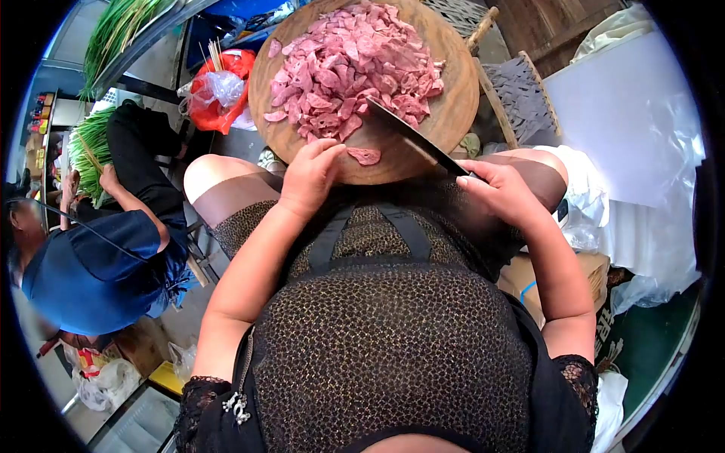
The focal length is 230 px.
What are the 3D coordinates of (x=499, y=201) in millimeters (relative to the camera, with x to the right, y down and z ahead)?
(179, -23, 258)

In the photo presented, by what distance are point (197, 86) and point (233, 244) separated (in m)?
0.560

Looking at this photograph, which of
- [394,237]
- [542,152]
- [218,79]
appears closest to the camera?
[394,237]

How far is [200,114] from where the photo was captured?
1.678 ft

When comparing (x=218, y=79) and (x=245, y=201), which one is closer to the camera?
(x=245, y=201)

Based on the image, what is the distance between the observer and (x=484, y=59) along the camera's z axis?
2.212 feet

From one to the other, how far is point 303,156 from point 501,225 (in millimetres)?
358

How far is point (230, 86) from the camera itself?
1.688 feet

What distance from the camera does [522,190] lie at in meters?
0.243

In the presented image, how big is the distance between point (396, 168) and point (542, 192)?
275 mm

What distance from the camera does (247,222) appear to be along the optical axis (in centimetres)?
36.1

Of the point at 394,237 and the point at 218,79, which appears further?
the point at 218,79

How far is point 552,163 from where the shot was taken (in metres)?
0.310

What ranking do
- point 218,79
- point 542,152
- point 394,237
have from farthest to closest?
point 218,79
point 542,152
point 394,237

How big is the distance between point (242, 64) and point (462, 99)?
1.927 feet

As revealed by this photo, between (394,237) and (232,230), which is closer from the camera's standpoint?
(394,237)

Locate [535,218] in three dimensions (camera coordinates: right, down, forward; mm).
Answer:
(224, -1, 233)

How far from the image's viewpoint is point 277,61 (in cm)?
38.4

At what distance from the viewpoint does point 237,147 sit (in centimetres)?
79.1

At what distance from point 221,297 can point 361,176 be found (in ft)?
1.016

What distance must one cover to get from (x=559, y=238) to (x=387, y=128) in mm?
335

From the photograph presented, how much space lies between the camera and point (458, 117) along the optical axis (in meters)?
0.383

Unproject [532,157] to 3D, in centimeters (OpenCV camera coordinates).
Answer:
(33.5, -11.9, 34.4)
